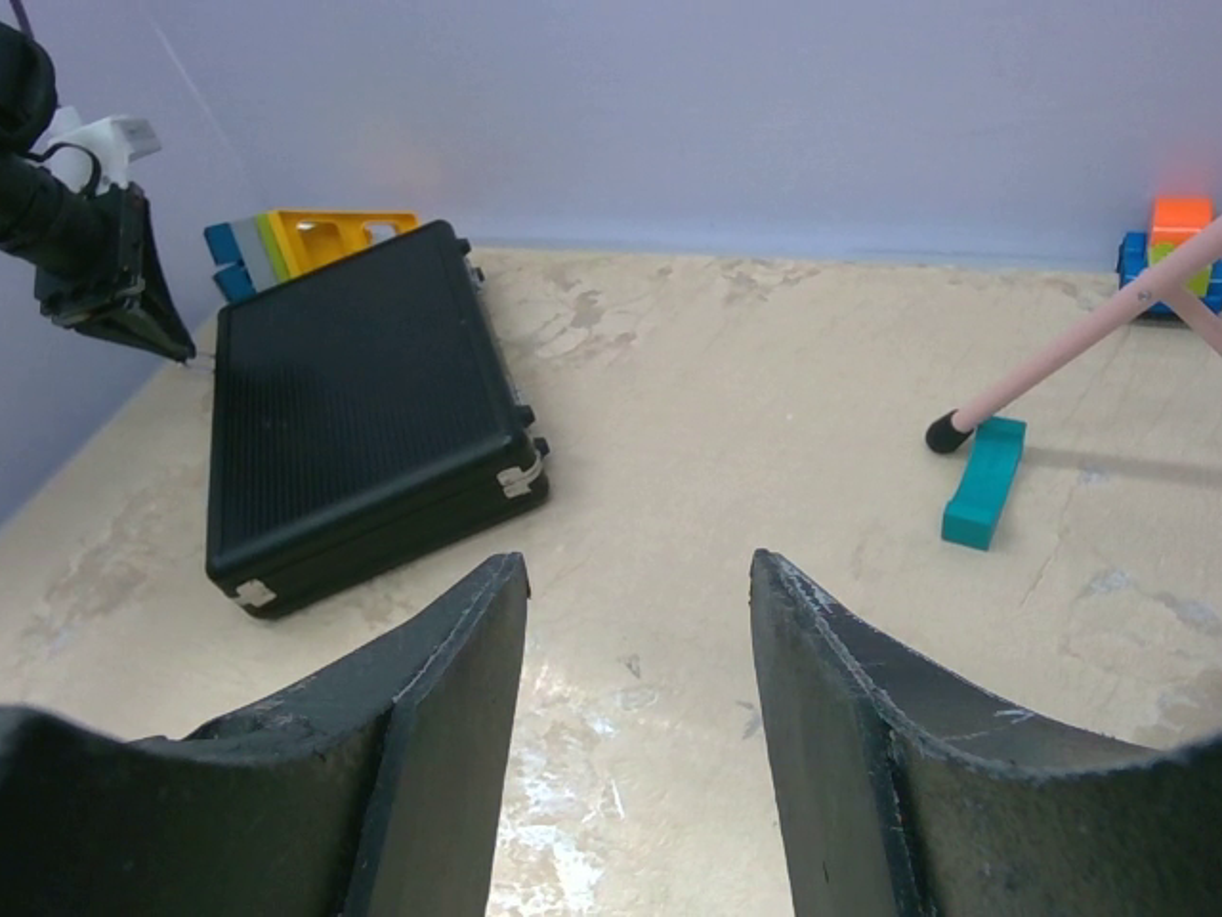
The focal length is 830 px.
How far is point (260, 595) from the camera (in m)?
0.502
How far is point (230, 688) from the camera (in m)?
0.500
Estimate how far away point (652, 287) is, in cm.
66.2
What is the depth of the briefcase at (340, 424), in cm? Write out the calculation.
Real size ≈ 20.6 cm
Opposite edges: (211, 479), (503, 357)
Size in the image = sqrt((503 - 211)^2 + (479 - 357)^2) = 316 px
Depth = focal length * real size / size in the image = 830 * 20.6 / 316 = 54.1 cm
